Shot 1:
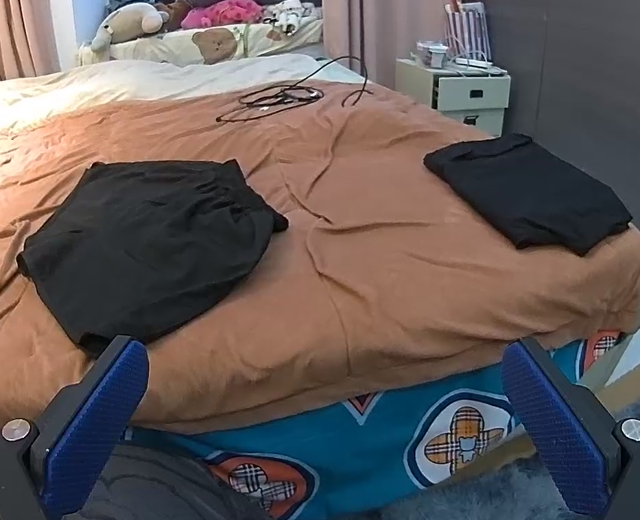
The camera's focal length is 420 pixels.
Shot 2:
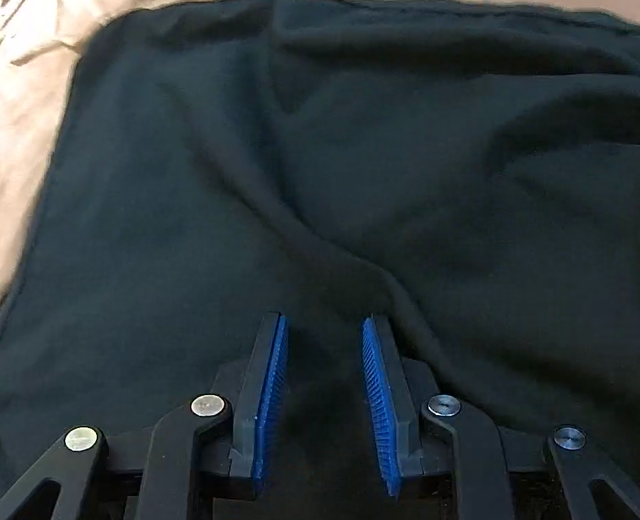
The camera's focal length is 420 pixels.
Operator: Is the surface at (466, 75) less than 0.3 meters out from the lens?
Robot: yes
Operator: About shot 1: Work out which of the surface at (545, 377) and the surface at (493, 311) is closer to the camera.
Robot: surface at (545, 377)
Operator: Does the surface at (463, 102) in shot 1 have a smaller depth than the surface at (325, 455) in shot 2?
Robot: no
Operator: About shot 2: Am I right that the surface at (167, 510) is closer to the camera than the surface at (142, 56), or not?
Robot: yes
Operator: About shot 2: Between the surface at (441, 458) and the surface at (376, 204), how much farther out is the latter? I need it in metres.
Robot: 0.071
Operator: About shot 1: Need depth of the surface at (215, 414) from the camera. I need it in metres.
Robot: 0.400
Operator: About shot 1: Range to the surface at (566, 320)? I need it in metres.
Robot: 0.474
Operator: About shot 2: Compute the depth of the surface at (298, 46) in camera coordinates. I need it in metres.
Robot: 0.175
